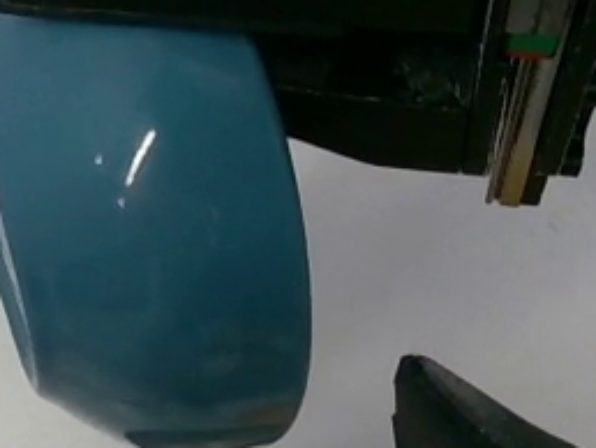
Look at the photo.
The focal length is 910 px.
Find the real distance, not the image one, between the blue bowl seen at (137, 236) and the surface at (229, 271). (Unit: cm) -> 1.6 cm
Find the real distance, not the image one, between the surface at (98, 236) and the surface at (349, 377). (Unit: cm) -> 28.4 cm
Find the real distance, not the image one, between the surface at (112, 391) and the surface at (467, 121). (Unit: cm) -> 7.4 cm
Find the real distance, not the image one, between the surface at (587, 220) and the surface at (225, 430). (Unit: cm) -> 32.0 cm
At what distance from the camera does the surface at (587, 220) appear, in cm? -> 44.2 cm
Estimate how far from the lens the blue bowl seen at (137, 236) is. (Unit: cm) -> 14.0 cm
